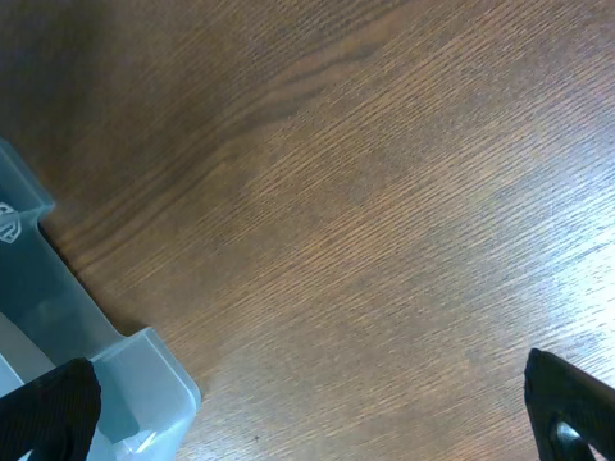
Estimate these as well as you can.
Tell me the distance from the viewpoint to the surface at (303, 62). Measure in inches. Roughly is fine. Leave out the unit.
9
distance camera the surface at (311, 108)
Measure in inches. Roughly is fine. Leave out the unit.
9
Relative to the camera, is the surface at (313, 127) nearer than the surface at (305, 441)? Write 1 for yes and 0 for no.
1
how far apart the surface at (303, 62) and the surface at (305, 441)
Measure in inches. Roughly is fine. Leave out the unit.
9
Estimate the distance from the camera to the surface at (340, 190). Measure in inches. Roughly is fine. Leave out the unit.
10
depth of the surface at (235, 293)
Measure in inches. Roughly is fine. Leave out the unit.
10
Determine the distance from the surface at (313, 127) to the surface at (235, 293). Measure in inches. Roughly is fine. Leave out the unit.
5
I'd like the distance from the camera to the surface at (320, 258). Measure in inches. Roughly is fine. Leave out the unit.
10
